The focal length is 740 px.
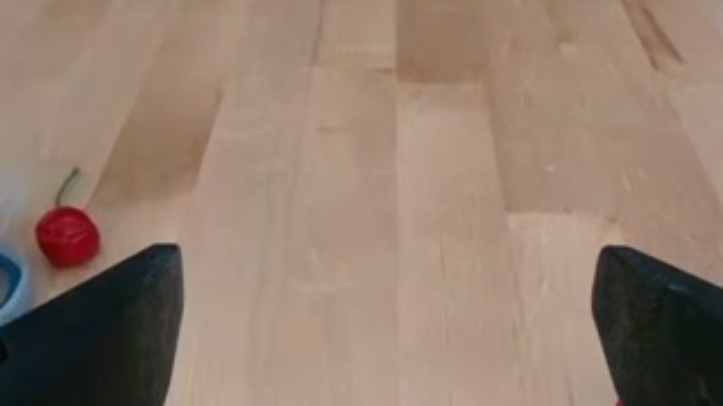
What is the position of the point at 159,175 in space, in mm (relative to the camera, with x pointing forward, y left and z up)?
(345, 96, 13)

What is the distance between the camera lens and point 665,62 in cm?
41.1

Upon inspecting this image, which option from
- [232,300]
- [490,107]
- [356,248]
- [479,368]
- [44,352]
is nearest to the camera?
[44,352]

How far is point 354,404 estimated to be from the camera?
0.843ft

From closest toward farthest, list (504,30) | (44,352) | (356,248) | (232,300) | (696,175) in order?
(44,352)
(232,300)
(356,248)
(696,175)
(504,30)

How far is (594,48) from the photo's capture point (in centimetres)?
42.2

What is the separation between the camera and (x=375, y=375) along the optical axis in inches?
10.45

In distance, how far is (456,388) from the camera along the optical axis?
0.859 ft

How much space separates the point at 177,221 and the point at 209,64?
0.128 meters

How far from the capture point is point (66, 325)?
78mm

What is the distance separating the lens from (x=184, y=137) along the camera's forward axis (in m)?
0.365

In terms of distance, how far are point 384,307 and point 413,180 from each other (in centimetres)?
7.5

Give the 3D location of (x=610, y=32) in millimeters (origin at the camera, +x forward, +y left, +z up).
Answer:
(434, -147, 101)

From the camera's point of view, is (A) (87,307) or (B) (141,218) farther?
(B) (141,218)

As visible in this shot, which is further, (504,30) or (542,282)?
(504,30)

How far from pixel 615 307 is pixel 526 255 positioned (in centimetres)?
20.7

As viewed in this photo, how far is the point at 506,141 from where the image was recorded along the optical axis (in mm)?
360

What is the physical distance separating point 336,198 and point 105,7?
0.239 meters

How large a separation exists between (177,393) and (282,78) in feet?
0.650

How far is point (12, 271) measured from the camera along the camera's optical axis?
0.291 metres

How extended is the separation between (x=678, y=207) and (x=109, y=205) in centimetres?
25.2

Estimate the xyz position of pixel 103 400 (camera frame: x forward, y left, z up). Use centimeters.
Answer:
(7.9, 2.8, -2.1)

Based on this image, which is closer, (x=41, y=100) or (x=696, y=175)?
(x=696, y=175)
